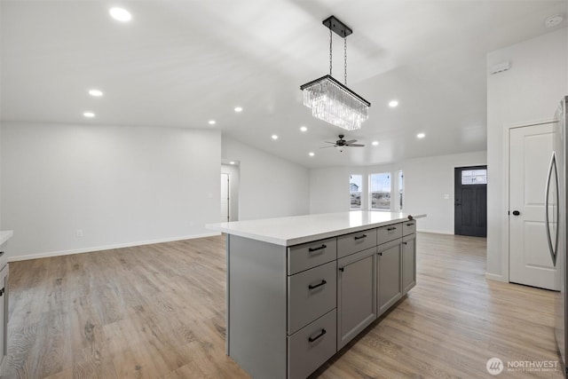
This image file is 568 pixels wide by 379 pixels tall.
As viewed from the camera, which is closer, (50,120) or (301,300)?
(301,300)

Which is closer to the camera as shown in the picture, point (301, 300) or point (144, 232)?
point (301, 300)

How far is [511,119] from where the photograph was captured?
121 inches

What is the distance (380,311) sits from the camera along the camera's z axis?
2.09 meters

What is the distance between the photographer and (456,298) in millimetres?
2664

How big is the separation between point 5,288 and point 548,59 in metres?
5.38

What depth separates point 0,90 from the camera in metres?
3.33

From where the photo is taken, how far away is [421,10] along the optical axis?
2350 mm

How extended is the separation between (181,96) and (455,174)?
7.15 metres

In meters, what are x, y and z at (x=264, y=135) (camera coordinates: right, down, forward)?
(-0.56, -1.59, 7.29)

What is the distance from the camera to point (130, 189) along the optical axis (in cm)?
545

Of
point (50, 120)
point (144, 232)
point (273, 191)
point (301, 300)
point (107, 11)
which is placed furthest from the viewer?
point (273, 191)

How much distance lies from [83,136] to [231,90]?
3278 mm

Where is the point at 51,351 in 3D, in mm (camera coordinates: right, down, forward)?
(-1716, 1194, 1835)

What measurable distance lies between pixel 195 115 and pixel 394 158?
612 cm

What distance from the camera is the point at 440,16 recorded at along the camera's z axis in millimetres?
2473

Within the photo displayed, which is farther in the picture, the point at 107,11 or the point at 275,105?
the point at 275,105

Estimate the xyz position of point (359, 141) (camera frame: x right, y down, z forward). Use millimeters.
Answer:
(2103, -1328, 6879)

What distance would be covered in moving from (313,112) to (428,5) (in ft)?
4.57

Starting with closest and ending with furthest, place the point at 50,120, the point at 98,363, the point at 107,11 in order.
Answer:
the point at 98,363 < the point at 107,11 < the point at 50,120

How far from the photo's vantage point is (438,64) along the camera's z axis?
348 cm

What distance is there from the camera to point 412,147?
269 inches

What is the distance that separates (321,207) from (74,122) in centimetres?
835
